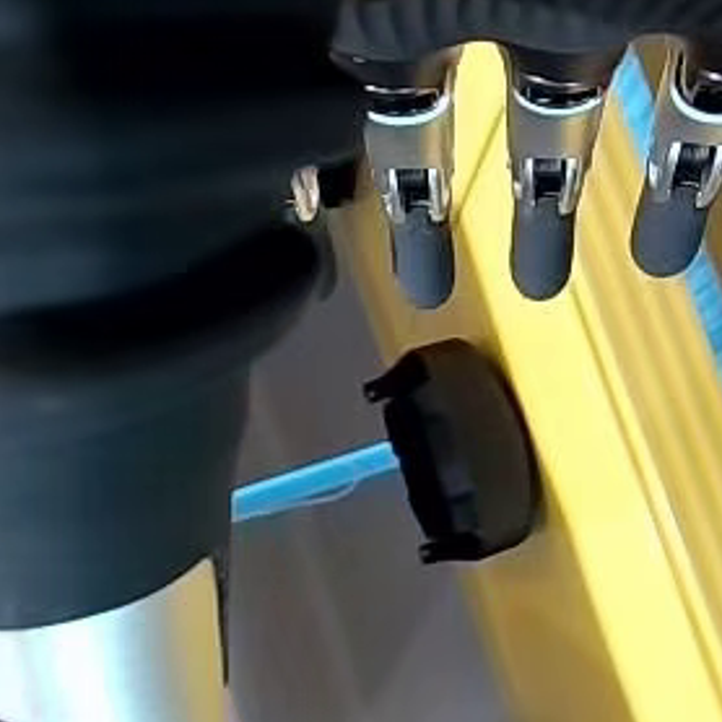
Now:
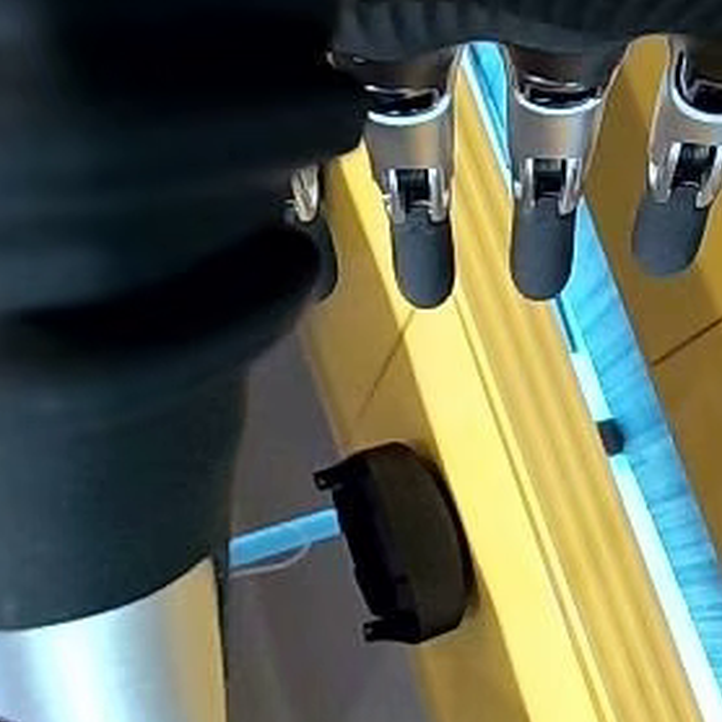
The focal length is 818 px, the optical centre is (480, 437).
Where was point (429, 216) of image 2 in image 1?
on the gripper
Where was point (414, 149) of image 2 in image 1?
on the gripper
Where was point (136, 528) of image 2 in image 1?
on the gripper
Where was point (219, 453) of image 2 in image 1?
on the gripper
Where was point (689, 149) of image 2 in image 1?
on the gripper
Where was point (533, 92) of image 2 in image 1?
on the gripper
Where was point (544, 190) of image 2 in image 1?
on the gripper
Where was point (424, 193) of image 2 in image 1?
on the gripper
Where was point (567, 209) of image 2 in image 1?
on the gripper
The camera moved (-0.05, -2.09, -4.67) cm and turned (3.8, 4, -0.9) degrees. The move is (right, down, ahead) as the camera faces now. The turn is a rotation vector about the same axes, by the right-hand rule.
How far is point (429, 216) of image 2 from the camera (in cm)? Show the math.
Same point in image 1: it moves with the camera, so can't triangulate
Depth by eye ≈ 17.1 cm
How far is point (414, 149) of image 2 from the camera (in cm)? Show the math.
Same point in image 1: it moves with the camera, so can't triangulate
Depth by eye ≈ 15.2 cm
